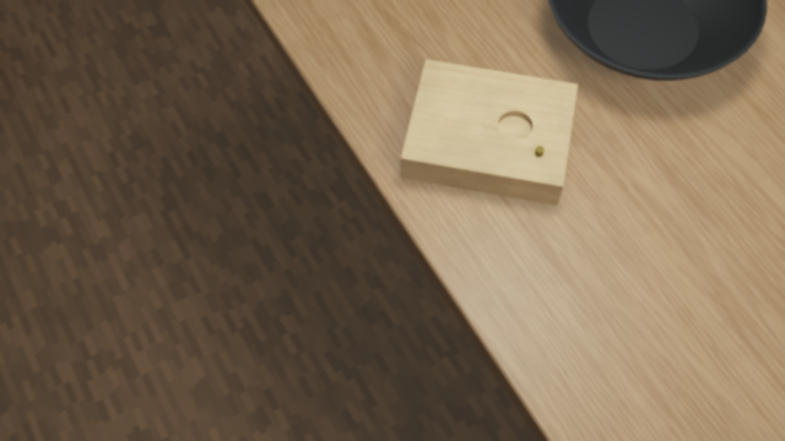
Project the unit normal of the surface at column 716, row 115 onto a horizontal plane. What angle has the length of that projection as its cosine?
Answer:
around 90 deg
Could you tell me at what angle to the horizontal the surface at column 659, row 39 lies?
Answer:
around 0 deg
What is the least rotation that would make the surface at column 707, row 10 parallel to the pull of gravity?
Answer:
around 50 deg
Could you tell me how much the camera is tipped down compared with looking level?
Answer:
around 62 deg
